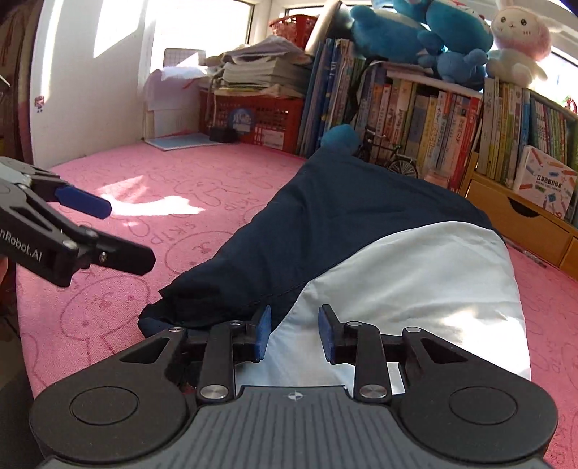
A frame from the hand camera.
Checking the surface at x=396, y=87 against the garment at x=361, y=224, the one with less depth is the garment at x=361, y=224.
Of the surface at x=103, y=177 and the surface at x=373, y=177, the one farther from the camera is the surface at x=103, y=177.
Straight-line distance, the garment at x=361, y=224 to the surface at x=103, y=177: 43.2 centimetres.
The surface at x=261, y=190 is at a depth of 38.1 centimetres.
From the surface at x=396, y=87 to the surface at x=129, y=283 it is 56.1 centimetres.
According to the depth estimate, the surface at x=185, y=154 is 52.4 centimetres from the camera.
